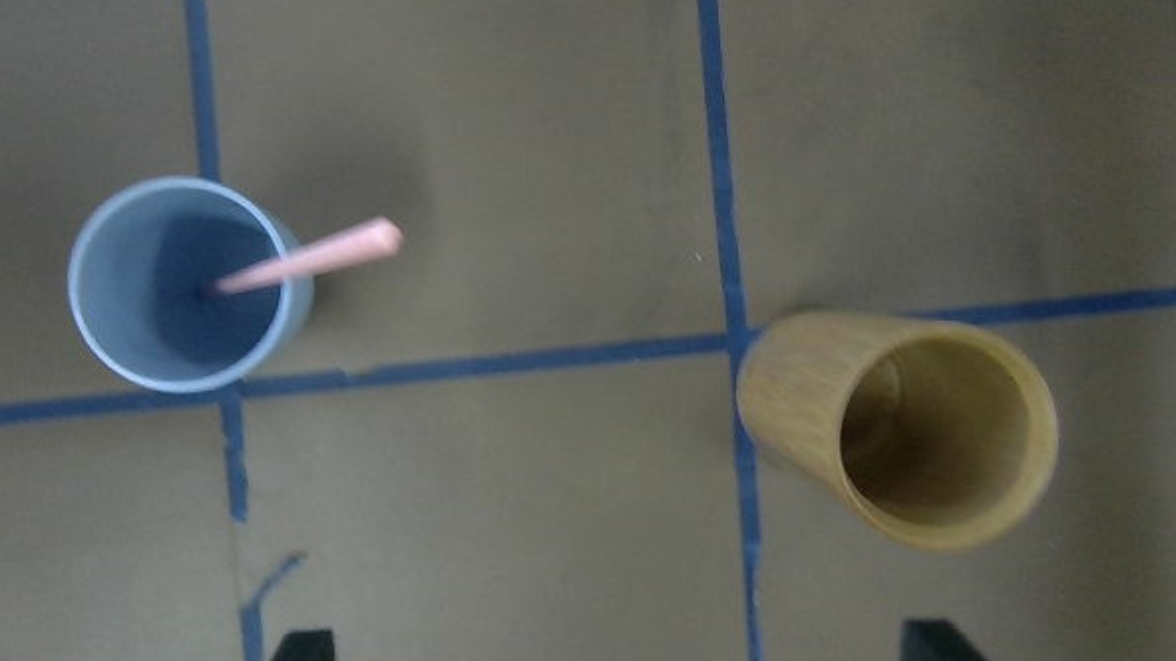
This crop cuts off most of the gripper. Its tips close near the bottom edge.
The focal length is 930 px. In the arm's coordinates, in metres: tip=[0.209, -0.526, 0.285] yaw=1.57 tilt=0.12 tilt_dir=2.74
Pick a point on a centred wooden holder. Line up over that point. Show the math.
Centred wooden holder: pixel (922, 419)
Spot straight below the gripper: (542, 430)
Gap right in the image ~ 0.167 m
Gap up in the image ~ 0.007 m
Image right, in the arm's axes = (cos(yaw), sin(yaw)) = (cos(1.57), sin(1.57)) = (0.001, 1.000)
Image up, in the arm's axes = (-sin(yaw), cos(yaw)) = (-1.000, 0.001)
Move = gap right * image right + gap up * image up = 0.167 * (0.001, 1.000) + 0.007 * (-1.000, 0.001) = (-0.007, 0.167) m
Target = tip + move = (0.209, -0.526) + (-0.007, 0.167) = (0.202, -0.359) m
Length of the move = sqrt((-0.007)**2 + 0.167**2) = 0.167 m
Lined up to begin with (within 0.02 m)? 0.167 >= 0.02, so no
